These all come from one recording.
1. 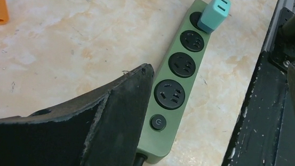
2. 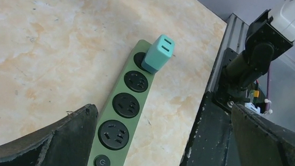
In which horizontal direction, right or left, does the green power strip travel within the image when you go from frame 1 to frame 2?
Left
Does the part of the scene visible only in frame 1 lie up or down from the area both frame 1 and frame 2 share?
Down
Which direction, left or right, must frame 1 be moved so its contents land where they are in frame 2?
Left
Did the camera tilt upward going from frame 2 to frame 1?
No
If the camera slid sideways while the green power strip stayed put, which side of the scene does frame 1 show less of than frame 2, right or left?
Right
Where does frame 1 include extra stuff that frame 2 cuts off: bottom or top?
Bottom
